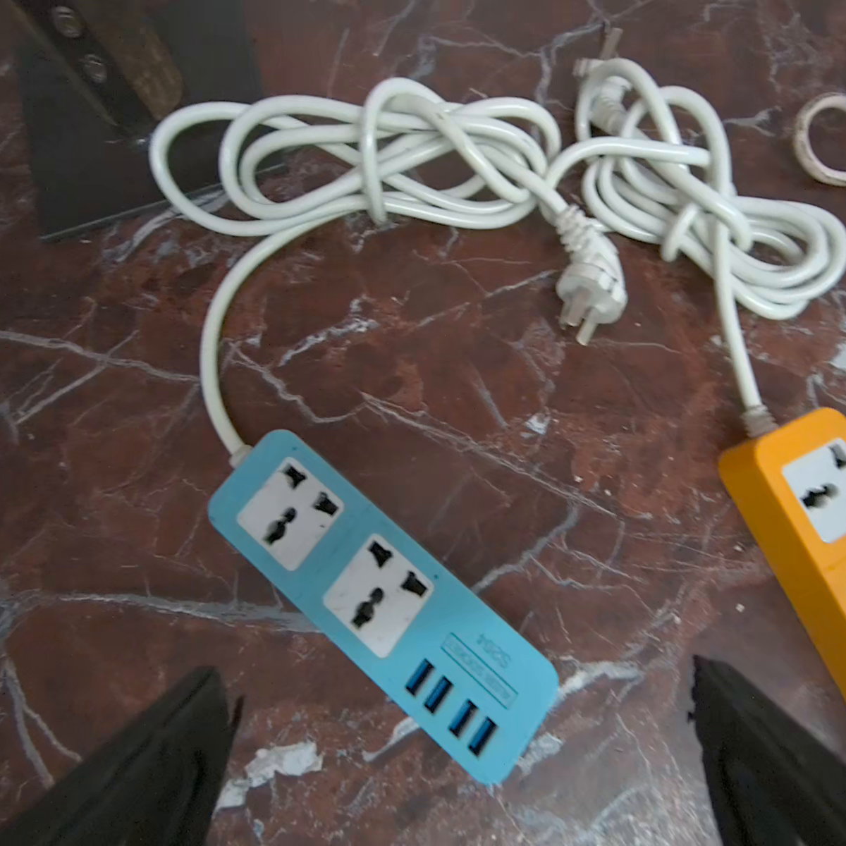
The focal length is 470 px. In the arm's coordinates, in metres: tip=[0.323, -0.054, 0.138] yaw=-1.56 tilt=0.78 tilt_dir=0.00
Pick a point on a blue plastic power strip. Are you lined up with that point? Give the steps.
Blue plastic power strip: at (464, 674)
Going straight down, the gripper lands at: (456, 636)
Gap right in the picture ≈ 0.003 m
Gap up in the picture ≈ -0.013 m
Picture right, in the arm's axes = (cos(yaw), sin(yaw)) = (cos(-1.56), sin(-1.56)) = (0.011, -1.000)
Picture up, in the arm's axes = (-sin(yaw), cos(yaw)) = (1.000, 0.011)
Move = gap right × picture right + gap up × picture up = 0.003 × (0.011, -1.000) + (-0.013) × (1.000, 0.011) = (-0.013, -0.003) m
New position = tip + move = (0.323, -0.054) + (-0.013, -0.003) = (0.310, -0.057) m
Length of the move = √((-0.013)² + (-0.003)²) = 0.013 m
Lined up (within 0.02 m)? 0.013 < 0.02, so yes
